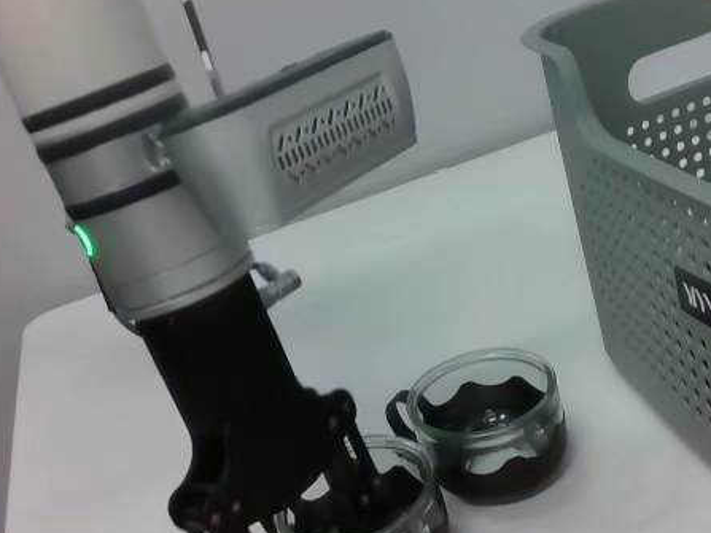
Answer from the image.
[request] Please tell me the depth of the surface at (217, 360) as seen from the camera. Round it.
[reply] Approximately 36 centimeters.
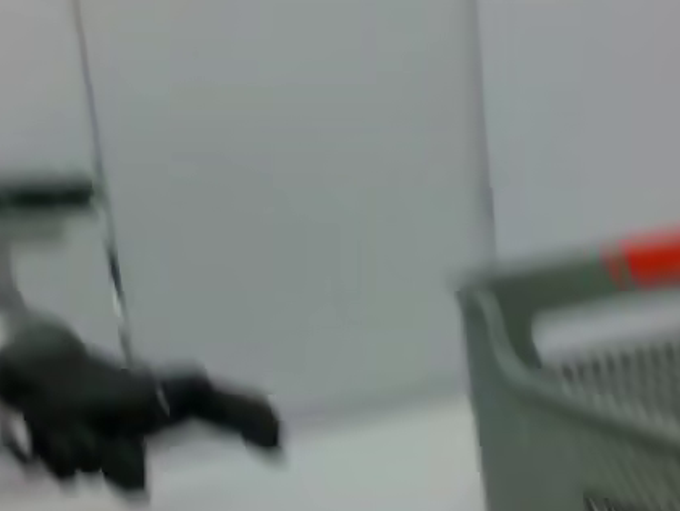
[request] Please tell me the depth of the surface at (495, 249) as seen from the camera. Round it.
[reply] Approximately 96 centimeters.
